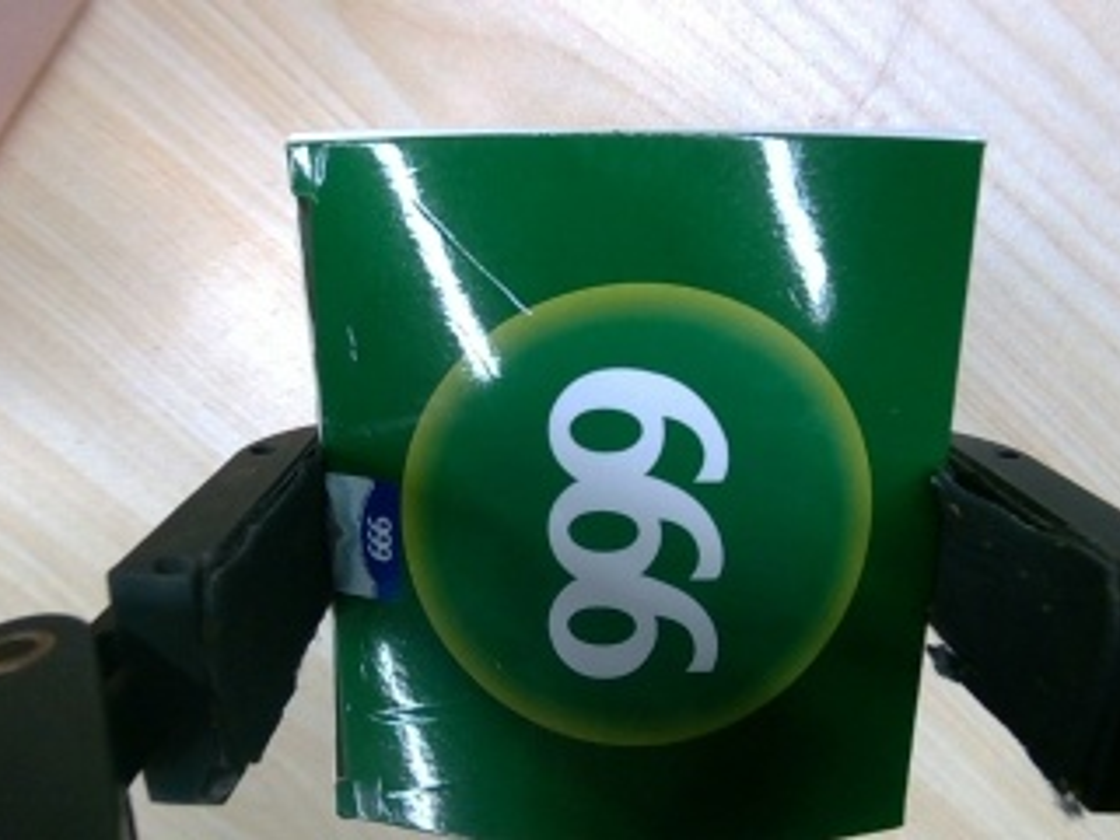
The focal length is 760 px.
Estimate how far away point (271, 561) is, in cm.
7.1
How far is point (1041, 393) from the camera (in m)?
0.183
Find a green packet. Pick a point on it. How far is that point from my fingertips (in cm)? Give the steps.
Where the fingertips would meet: pixel (612, 463), depth ≈ 11.2 cm
Green packet: pixel (638, 316), depth ≈ 7.3 cm
Ahead = object depth - fingertip depth = 7.3 - 11.2 = -3.9 cm
Right of the fingertips ≈ -0.1 cm
Down from the fingertips ≈ -1.6 cm
Straight-line distance = sqrt(ahead^2 + right^2 + down^2) = sqrt((-3.9)^2 + (-0.1)^2 + (-1.6)^2) = 4.2 cm
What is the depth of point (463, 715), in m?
0.082
